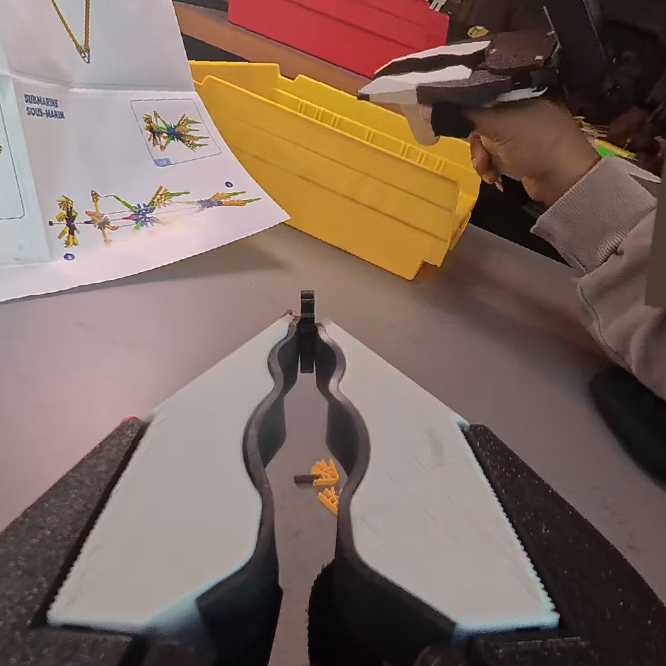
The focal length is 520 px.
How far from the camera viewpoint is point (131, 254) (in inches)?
14.74

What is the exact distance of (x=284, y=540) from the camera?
0.733 feet

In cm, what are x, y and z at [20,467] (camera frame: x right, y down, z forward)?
(-13.4, 5.9, 21.3)

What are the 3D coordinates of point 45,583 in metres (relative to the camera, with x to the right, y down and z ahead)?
(-0.038, 0.033, 0.064)

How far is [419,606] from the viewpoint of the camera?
6.3 centimetres

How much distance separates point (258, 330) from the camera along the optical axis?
0.360 meters

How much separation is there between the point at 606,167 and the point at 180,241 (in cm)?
32.8

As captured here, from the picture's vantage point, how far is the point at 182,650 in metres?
0.056

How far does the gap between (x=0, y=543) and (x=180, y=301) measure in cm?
29.8

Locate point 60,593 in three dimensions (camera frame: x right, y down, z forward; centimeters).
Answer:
(-3.5, 3.4, 6.3)

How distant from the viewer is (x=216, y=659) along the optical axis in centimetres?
6.6

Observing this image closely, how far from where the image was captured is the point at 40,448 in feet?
0.733

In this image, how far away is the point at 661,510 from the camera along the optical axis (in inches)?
13.00

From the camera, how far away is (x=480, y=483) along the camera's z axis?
3.28 inches
